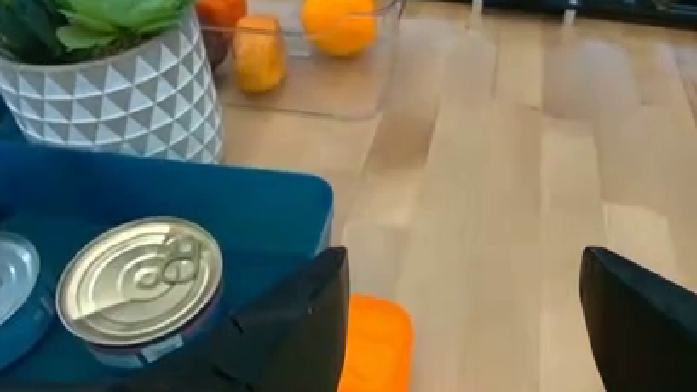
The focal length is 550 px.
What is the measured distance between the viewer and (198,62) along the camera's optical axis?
1.285 feet

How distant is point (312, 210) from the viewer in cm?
36.6

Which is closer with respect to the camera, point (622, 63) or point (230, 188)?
point (230, 188)

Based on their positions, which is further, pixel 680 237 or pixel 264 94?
pixel 264 94

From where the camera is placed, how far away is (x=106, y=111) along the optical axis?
357 millimetres

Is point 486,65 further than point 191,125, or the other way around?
point 486,65

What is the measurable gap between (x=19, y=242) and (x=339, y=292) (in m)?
0.329

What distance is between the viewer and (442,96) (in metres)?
0.520

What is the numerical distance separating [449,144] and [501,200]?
0.077 metres

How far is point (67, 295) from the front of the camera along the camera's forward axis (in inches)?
12.34

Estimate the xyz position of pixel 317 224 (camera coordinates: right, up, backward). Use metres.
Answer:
(-0.019, -0.018, -0.369)

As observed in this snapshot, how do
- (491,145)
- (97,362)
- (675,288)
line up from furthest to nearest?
(491,145) > (97,362) > (675,288)

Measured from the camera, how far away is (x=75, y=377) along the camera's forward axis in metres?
0.332

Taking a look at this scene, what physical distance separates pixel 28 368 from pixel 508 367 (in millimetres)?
276

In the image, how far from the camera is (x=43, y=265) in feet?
1.274

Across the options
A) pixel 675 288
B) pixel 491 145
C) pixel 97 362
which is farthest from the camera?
pixel 491 145

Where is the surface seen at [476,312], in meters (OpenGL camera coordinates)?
(0.082, -0.075, -0.349)

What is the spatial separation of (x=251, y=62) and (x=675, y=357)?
468mm

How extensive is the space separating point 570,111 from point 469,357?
0.279m

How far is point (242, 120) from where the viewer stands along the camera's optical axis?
501 mm

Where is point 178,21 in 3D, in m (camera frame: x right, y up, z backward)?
(-0.107, 0.111, -0.359)

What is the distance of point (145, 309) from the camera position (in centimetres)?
30.9

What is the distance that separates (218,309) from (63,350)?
0.097 metres
